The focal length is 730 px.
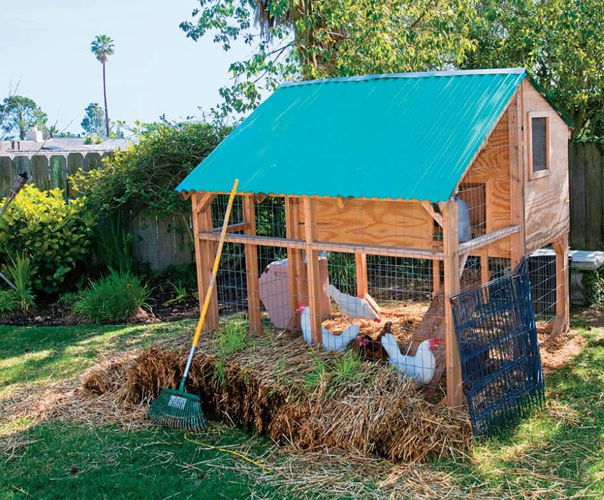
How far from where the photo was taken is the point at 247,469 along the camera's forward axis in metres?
4.73

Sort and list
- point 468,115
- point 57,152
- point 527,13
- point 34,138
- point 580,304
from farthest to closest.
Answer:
point 34,138, point 57,152, point 527,13, point 580,304, point 468,115

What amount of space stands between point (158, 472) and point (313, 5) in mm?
6526

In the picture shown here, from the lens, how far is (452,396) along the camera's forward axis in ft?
16.8

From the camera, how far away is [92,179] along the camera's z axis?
10.1 m

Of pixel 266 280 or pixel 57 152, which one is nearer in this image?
pixel 266 280

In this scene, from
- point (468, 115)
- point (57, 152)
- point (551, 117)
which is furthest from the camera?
point (57, 152)

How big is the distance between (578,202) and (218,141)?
487 cm

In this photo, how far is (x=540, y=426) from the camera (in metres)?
5.25

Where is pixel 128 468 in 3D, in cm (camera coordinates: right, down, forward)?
(-115, 144, 480)

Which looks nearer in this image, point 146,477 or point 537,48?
point 146,477

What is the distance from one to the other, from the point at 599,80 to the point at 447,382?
6.59 m

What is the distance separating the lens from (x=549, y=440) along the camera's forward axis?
16.5 feet

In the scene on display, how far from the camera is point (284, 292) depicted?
7.22 meters

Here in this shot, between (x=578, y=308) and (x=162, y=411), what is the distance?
5192 mm

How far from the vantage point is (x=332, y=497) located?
4.33m

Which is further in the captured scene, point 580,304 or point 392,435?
point 580,304

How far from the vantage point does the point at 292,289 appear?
6.84 metres

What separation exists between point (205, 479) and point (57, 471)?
1018 millimetres

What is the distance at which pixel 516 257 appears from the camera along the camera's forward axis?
6172 millimetres

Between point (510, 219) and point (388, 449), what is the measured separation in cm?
245

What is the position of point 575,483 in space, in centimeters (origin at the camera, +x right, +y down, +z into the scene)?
(167, 142, 444)

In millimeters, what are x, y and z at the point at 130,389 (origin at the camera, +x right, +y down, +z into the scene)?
(-1392, 1134, 5902)
